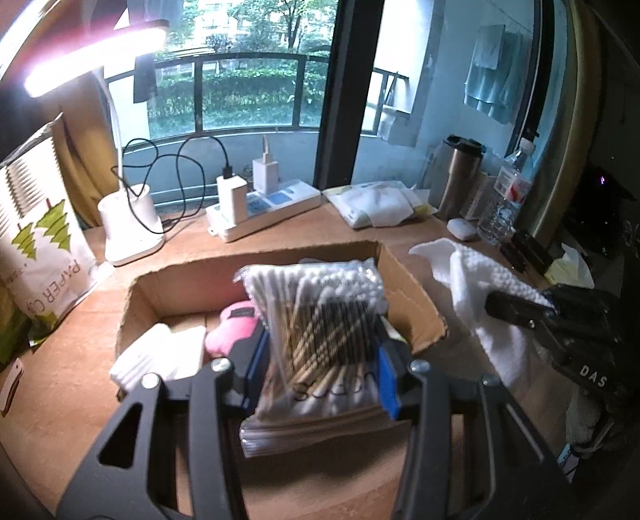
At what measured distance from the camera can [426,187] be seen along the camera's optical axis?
1.567 feet

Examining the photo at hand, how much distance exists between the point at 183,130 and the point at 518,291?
60.1 cm

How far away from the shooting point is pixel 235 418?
0.065 metres

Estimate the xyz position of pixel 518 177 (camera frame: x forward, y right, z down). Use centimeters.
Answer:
(30.9, 35.8, -14.2)

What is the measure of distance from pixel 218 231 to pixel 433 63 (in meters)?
2.325

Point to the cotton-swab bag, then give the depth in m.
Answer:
[320,332], 0.100 m

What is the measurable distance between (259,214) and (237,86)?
31.8 centimetres

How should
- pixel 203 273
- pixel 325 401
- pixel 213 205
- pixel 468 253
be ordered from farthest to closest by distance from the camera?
pixel 213 205
pixel 203 273
pixel 468 253
pixel 325 401

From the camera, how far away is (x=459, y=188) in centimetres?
40.9

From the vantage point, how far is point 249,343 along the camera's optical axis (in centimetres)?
9.2

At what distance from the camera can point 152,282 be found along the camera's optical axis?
195 mm

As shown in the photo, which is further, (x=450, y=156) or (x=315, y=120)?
(x=315, y=120)

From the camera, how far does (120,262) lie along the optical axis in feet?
0.872

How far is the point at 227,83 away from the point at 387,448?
637 mm

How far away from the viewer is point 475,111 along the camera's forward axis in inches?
54.06

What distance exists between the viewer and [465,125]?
1.547 metres

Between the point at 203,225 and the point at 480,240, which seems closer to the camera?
the point at 203,225

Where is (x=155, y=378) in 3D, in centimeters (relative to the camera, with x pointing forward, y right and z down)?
(6.5, -5.7, 4.3)
